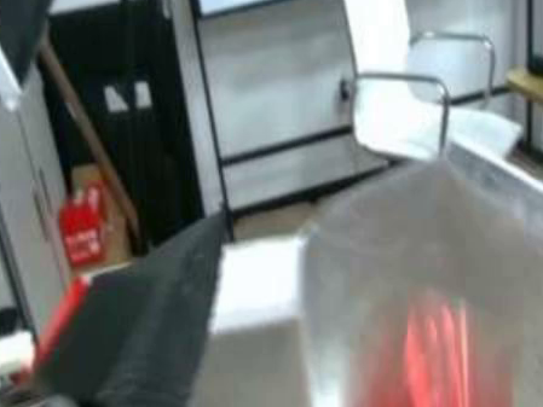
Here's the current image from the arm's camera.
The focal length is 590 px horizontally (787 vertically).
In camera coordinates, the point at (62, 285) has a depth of 2.3 meters.
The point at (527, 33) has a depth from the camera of 2.8 meters.
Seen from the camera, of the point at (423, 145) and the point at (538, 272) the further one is the point at (423, 145).
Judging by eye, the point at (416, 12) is 2.8 meters from the camera.
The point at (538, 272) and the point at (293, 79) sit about 2.6 meters from each other.
